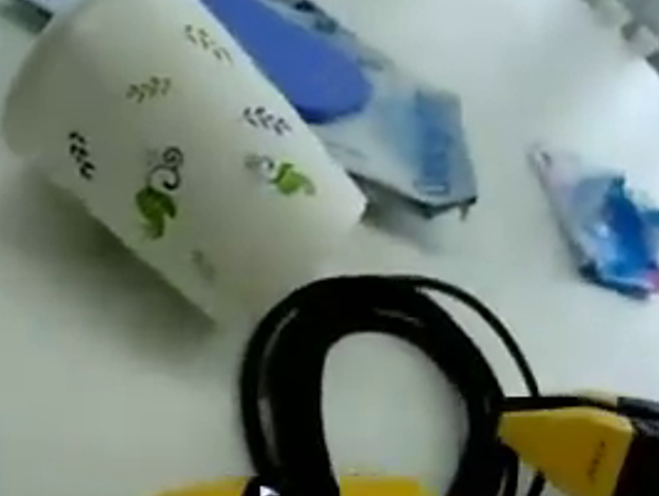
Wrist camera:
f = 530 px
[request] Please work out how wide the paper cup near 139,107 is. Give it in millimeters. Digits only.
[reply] 52
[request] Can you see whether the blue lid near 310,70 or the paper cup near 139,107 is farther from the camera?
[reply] blue lid
